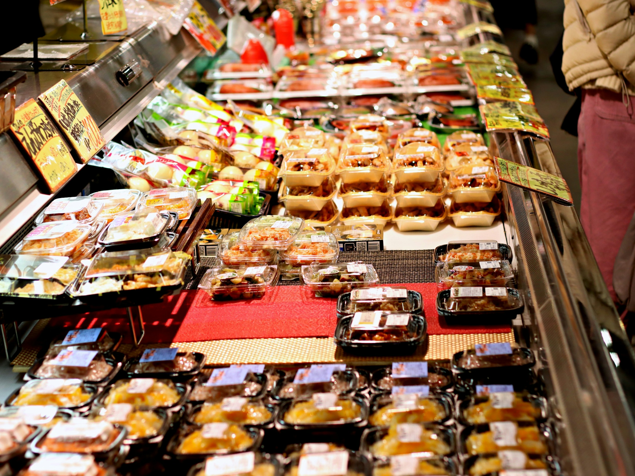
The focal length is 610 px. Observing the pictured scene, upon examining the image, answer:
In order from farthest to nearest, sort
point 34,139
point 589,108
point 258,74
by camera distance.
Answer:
1. point 258,74
2. point 589,108
3. point 34,139

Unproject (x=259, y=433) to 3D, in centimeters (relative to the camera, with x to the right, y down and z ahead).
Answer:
(-14, 48, 150)

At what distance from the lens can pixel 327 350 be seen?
6.15 feet

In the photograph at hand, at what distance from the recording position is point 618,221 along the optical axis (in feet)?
10.7

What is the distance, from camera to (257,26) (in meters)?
5.58

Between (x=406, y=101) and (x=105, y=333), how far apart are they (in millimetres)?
2952

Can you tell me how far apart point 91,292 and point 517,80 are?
2985 millimetres

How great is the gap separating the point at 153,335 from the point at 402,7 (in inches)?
225

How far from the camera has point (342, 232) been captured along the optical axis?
256 centimetres

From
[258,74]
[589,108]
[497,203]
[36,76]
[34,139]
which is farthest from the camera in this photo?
[258,74]

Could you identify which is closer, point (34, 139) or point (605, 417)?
point (605, 417)

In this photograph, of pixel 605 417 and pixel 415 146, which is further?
pixel 415 146

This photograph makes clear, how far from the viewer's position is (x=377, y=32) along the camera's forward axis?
6.01m

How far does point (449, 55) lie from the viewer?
4.88m

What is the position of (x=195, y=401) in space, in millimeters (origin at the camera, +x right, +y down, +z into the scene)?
(-334, 448, 1653)

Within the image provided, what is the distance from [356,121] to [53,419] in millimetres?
2559

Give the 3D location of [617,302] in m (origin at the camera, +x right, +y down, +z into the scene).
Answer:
(1.47, 0.31, 2.98)

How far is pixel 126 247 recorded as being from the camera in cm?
194

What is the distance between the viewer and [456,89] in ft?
13.6

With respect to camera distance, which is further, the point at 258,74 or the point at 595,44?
the point at 258,74

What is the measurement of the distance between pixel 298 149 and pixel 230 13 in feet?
6.77

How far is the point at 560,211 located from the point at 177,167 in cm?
178

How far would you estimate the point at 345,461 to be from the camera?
1.37 meters
